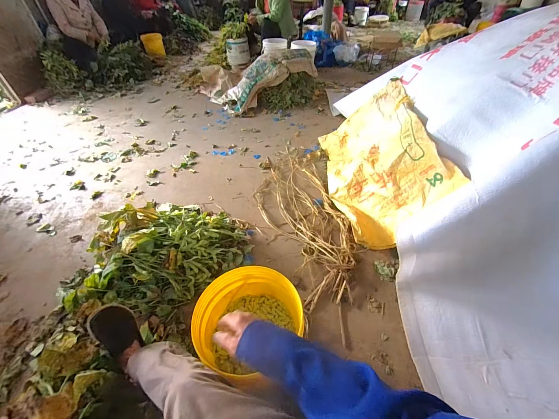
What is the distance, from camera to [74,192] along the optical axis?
1301 mm

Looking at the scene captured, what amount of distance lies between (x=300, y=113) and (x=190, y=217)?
1.361 metres

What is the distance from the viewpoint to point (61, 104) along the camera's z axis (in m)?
2.038

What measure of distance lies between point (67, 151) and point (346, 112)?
1773 millimetres

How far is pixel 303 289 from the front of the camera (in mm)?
882

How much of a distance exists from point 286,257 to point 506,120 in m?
0.865

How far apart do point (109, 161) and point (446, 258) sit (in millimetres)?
1733

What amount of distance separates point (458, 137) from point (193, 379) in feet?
3.445

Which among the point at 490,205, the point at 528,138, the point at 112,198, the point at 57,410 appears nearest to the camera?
the point at 57,410

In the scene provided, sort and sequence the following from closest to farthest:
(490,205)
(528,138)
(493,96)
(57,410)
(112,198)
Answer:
(57,410)
(490,205)
(528,138)
(493,96)
(112,198)

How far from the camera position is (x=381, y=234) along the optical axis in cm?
103.3

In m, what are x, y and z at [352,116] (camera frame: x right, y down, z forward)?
(0.448, -0.571, 1.545)

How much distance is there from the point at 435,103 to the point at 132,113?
207.8 centimetres

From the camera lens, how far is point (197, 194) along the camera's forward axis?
50.30 inches

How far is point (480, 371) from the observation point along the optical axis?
68.4cm

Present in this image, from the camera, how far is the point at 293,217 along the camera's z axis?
1.134m

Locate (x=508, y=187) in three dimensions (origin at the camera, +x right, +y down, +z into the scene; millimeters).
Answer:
(562, -54, 615)

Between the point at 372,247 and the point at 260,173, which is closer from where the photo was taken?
the point at 372,247

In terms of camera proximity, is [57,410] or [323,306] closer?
[57,410]

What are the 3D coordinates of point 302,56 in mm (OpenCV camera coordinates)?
(194, -1272, 2080)

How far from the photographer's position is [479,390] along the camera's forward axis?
0.659m

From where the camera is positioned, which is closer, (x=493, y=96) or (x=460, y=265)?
(x=460, y=265)

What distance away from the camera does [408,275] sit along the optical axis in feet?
2.590
